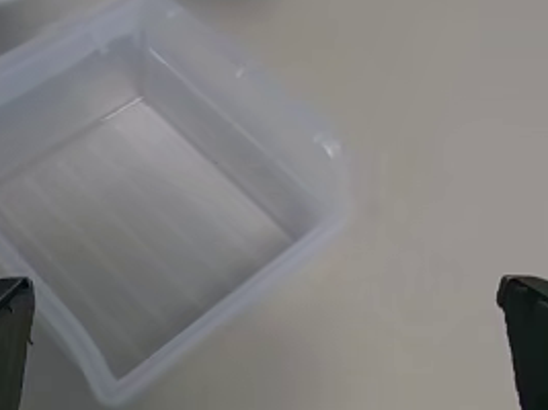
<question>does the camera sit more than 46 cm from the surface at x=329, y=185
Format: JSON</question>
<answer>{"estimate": false}</answer>
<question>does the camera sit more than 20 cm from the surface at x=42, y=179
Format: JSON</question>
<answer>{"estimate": true}</answer>
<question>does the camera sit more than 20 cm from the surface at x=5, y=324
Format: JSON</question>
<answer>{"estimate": false}</answer>
